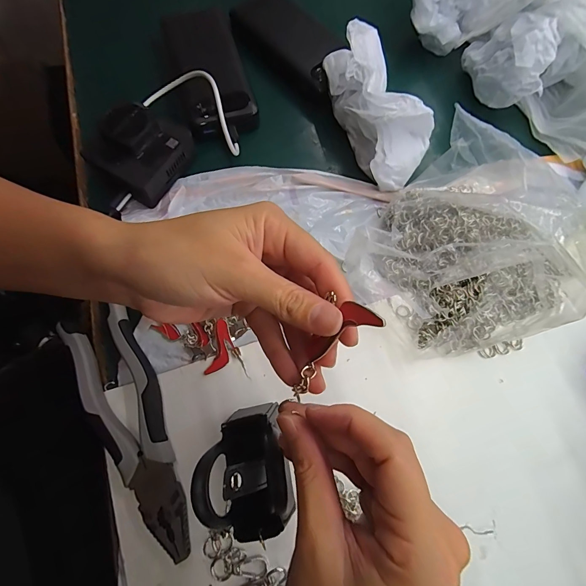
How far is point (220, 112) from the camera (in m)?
0.293
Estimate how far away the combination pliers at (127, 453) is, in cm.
25.4
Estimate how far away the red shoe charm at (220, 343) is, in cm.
28.5
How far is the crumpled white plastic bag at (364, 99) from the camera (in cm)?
31.6
